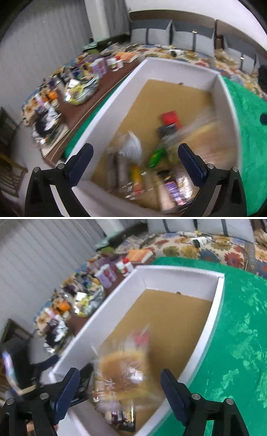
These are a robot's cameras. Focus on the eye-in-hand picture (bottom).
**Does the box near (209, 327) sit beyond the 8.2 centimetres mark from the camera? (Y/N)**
Y

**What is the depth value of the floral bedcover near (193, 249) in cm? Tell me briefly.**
Around 69.6 centimetres.

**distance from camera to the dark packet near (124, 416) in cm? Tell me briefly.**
24.7 centimetres.

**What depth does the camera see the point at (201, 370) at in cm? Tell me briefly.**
Depth: 24.8 centimetres.

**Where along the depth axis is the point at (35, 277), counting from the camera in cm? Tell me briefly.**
The camera is 187.1 centimetres from the point at (35, 277).

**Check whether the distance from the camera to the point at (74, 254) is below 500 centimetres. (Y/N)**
Y

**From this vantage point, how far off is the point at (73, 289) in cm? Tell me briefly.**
Maybe 91.1 centimetres.

